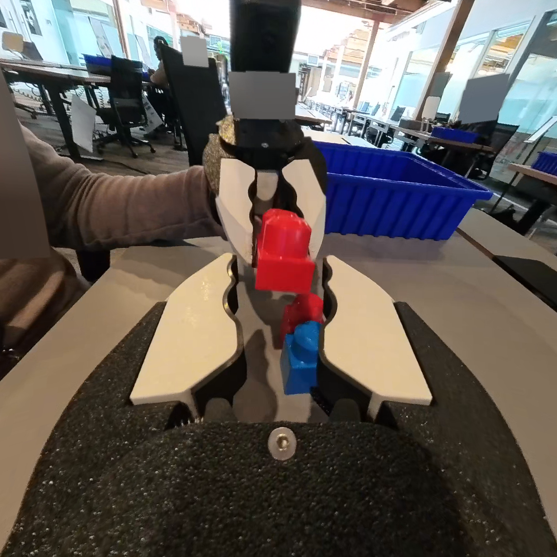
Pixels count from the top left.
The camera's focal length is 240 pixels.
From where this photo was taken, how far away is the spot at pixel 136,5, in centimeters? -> Maybe 469.4 cm.
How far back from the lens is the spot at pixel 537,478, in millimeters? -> Looks like 170 mm.
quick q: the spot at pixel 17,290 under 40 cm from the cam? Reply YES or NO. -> YES.
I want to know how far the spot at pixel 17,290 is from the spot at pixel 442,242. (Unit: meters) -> It's about 0.604 m.
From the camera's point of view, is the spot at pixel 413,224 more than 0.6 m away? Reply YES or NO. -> NO.
